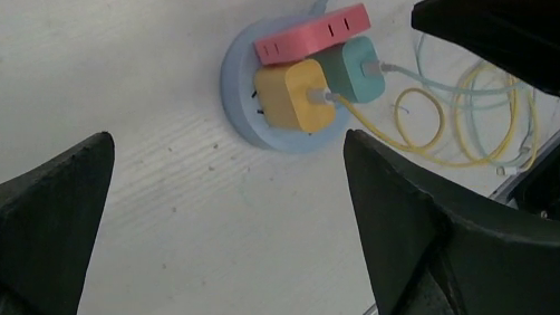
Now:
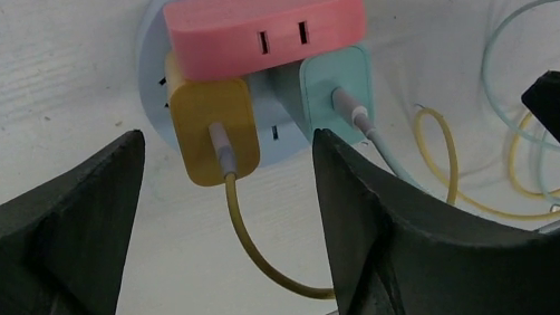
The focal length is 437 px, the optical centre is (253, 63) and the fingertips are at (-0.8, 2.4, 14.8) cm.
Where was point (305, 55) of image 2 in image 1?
[348, 37]
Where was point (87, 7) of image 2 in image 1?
[189, 65]
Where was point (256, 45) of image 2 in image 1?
[327, 32]
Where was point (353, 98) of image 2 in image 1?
[376, 62]
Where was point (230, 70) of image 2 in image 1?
[319, 47]
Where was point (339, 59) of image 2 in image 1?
[359, 44]
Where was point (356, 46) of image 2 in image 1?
[365, 35]
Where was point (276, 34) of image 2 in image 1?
[335, 25]
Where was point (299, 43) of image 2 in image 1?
[346, 29]
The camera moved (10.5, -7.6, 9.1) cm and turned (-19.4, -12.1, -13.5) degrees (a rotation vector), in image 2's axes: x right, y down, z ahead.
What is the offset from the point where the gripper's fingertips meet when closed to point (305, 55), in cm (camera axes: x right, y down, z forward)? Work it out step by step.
Same point in image 1: (348, 37)
Lens distortion: small
Corrected for the turn = (348, 37) rotated by (19.4, 12.1, 13.5) degrees = (486, -88)
Parallax in x = 486 - 305 = 181 px
Pixels from centre = 486 - 253 = 233 px
Depth = (focal length * move right - pixels from centre * move ahead) / parallax = (437 * 10.5 - 233 * 9.1) / 181 = (4588.5 - 2120.3) / 181 = 2468.2 / 181 = 13.6 cm
Right of the camera = (x - centre x) * depth / focal length = (305 - 253) * 13.6 / 437 = 1.6 cm
Down from the camera = (y - centre y) * depth / focal length = (55 - 63) * 13.6 / 437 = -0.2 cm
From the fingertips = (right, down, depth) - fingertips = (1.6, -0.2, 13.6) - (-0.8, 2.4, 14.8) = (2.4, -2.6, -1.2) cm
Between the fingers? no
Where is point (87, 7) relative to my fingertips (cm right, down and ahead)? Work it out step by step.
Same point in image 1: (189, 65)
Lens distortion: small
Corrected for the turn = (189, 65) rotated by (19.4, 12.1, 13.5) degrees = (300, -92)
Parallax in x = 300 - 87 = 213 px
Pixels from centre = 300 - 253 = 47 px
Depth = (focal length * move right - pixels from centre * move ahead) / parallax = (437 * 10.5 - 47 * 9.1) / 213 = (4588.5 - 427.7) / 213 = 4160.8 / 213 = 19.5 cm
Right of the camera = (x - centre x) * depth / focal length = (87 - 253) * 19.5 / 437 = -7.4 cm
Down from the camera = (y - centre y) * depth / focal length = (7 - 63) * 19.5 / 437 = -2.5 cm
From the fingertips = (right, down, depth) - fingertips = (-7.4, -2.5, 19.5) - (-0.8, 2.4, 14.8) = (-6.6, -4.9, 4.7) cm
Between the fingers? no
